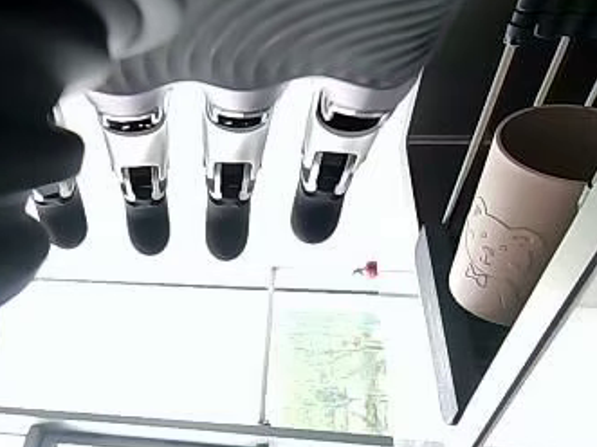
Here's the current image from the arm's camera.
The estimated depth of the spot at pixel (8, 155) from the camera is 0.055 meters.
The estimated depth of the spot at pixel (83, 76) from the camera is 0.063 meters.
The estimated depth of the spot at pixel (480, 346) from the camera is 0.426 meters.
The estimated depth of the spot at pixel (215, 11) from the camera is 0.079 meters.
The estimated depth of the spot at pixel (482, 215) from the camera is 0.399 meters.
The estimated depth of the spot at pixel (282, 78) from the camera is 0.098 meters.
